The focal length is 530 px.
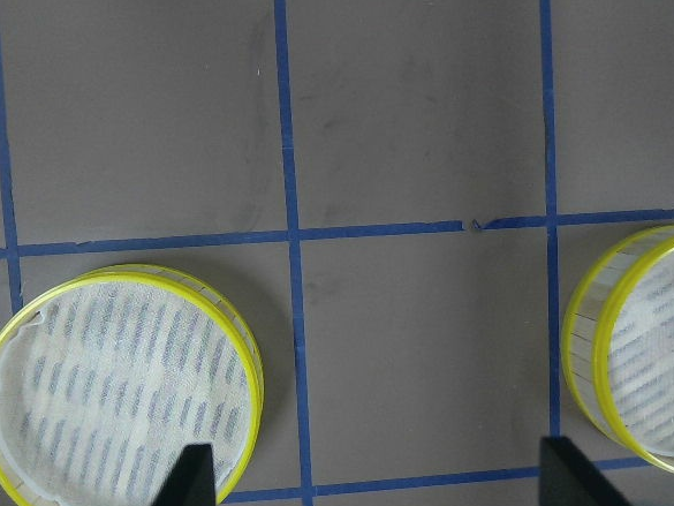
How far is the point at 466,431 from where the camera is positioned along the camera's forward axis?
0.50 metres

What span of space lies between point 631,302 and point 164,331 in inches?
16.21

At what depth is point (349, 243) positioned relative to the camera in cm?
48.1

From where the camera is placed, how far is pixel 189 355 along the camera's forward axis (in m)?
0.45

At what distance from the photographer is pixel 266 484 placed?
49.3 cm

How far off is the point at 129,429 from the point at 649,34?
0.58m

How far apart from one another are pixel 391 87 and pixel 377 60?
0.085ft

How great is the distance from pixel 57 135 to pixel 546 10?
1.458 feet

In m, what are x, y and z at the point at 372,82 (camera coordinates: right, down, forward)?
(0.032, -0.151, 0.471)

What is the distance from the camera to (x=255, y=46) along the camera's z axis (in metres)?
0.46

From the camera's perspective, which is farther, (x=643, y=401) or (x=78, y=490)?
(x=643, y=401)

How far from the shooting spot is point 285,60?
464 mm

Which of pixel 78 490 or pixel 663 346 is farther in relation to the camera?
pixel 663 346

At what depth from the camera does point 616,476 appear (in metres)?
0.52

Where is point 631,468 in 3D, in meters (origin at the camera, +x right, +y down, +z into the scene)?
(0.288, 0.210, 0.517)

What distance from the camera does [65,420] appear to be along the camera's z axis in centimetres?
44.6

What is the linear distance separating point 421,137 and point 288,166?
121mm

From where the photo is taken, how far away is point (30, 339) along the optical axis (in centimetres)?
42.6

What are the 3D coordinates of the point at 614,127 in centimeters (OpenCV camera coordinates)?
(25.5, -11.5, 48.8)

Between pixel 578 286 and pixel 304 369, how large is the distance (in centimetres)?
26.6

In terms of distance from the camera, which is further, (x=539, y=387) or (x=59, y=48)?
(x=539, y=387)
